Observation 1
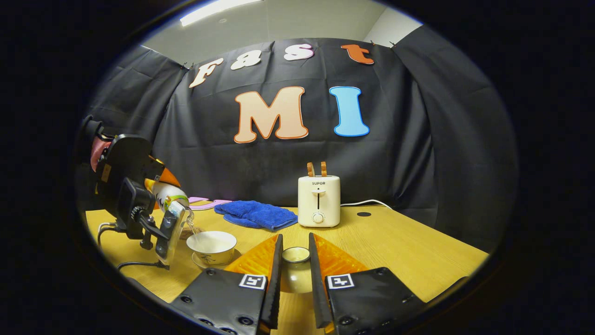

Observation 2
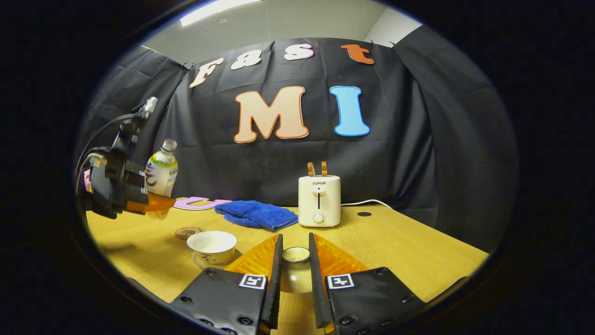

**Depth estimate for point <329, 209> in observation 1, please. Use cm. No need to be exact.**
About 40cm

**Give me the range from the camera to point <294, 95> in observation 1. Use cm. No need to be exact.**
About 67cm

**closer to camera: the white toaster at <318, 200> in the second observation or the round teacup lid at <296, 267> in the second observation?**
The round teacup lid

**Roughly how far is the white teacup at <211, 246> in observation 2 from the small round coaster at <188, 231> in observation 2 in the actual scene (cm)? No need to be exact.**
About 18cm

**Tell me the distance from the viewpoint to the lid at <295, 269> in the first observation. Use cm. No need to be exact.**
About 9cm

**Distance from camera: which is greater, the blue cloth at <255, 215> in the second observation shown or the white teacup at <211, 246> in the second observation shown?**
The blue cloth

